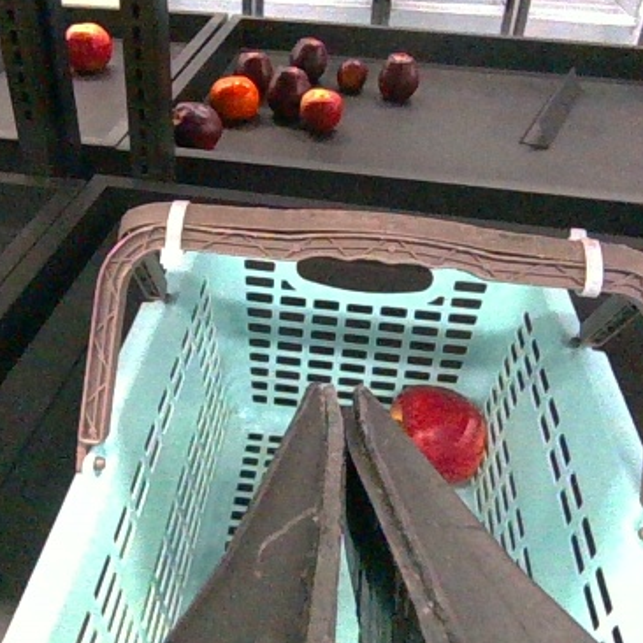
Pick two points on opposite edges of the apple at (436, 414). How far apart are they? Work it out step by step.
True size ≈ 7.8 cm
Edges: (412, 387), (480, 465)
Size in pixels = √((480 - 412)² + (465 - 387)²) = 103 px
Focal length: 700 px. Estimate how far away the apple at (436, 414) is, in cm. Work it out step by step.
Distance from the camera = focal length × true size / size in pixels = 700 × 7.8 / 103 = 53.0 cm
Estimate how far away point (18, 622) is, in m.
0.29
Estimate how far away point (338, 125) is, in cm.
123.6
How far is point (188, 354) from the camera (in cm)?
50.2
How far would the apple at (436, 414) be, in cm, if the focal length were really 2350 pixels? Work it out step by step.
Distance from the camera = focal length × true size / size in pixels = 2350 × 7.8 / 103 = 178.0 cm
